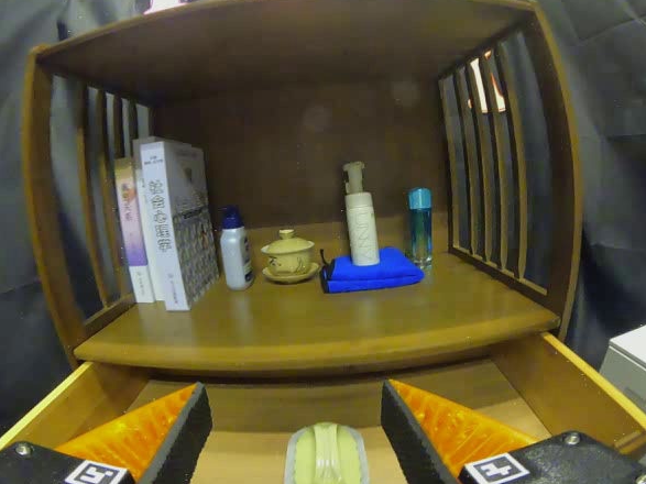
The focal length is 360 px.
<question>Which sits in front relative to the camera, the spot at pixel column 327, row 466 or the pump bottle at pixel column 361, row 217?</question>
<answer>The spot at pixel column 327, row 466.</answer>
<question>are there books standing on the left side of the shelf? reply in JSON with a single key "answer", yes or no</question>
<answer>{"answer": "yes"}</answer>
<question>Which one is less deep in the scene, pixel column 194, row 356 or pixel column 397, row 200?</question>
<answer>Pixel column 194, row 356.</answer>
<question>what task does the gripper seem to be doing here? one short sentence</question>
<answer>It seems to be reaching for the pale green object in the open drawer, either to pick it up or just after putting it down.</answer>
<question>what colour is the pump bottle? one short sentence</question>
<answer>The pump bottle is white with a beige pump top.</answer>
<question>For the log: distance between the teal bottle at pixel column 418, row 226 and pixel column 492, row 171, in mm?</question>
<answer>151 mm.</answer>
